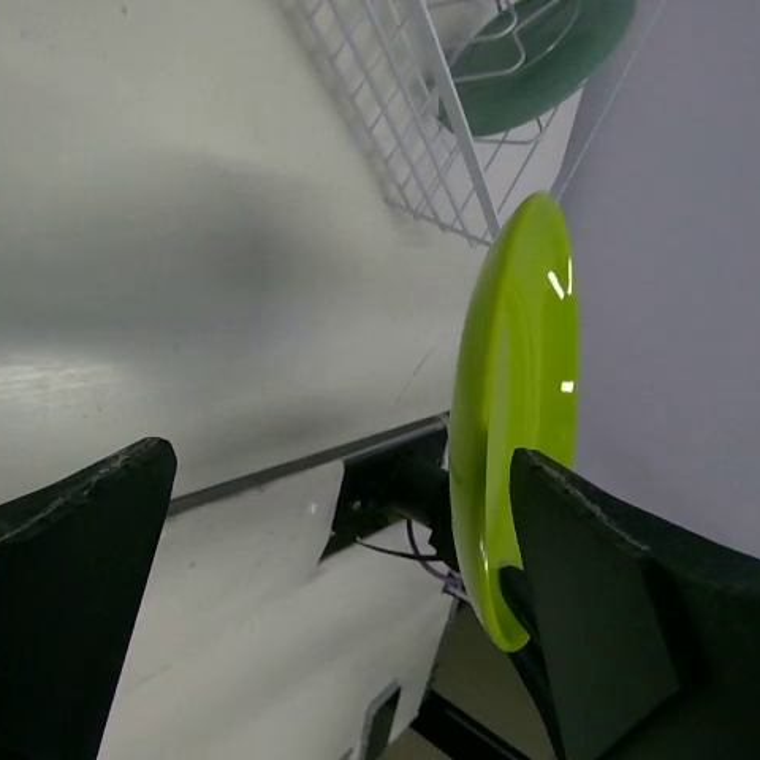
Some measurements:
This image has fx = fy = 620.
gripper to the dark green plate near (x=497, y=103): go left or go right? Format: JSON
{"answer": "right"}
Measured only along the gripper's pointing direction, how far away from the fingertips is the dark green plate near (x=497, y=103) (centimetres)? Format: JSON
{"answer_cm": 32.6}
